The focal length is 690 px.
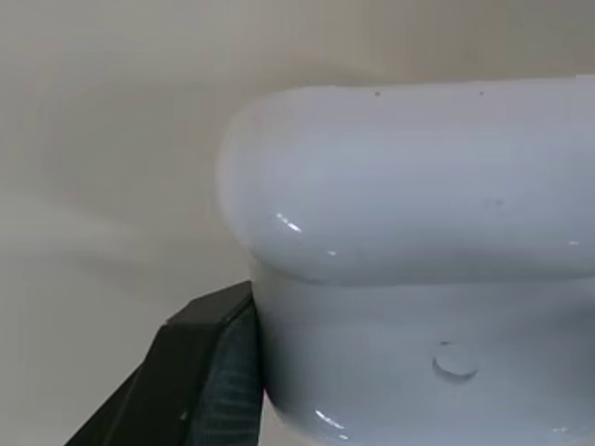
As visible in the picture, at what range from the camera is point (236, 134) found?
0.265 feet

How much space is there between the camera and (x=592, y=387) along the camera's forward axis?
8.2 cm

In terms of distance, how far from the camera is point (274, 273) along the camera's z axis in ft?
0.27

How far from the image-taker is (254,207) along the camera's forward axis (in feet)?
0.25

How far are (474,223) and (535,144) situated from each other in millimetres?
11

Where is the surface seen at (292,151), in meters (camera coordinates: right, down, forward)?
(0.000, -0.008, 0.075)

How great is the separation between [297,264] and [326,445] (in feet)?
0.09

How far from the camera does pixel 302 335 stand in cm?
8.5

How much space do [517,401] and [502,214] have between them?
2.7 centimetres

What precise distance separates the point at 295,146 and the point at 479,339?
0.105ft

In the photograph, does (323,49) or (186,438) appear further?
(323,49)

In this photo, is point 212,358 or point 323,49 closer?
point 212,358

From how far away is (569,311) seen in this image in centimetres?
7.8

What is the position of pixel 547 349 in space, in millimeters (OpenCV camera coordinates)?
(31, 16, 80)

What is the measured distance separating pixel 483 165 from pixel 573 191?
0.01m

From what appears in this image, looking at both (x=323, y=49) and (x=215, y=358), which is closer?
(x=215, y=358)

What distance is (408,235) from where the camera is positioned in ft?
0.24

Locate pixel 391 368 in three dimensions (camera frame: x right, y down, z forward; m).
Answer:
(0.012, 0.018, 0.084)

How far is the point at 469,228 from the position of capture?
0.236ft

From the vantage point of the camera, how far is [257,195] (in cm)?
7.6

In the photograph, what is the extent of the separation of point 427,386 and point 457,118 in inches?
1.32
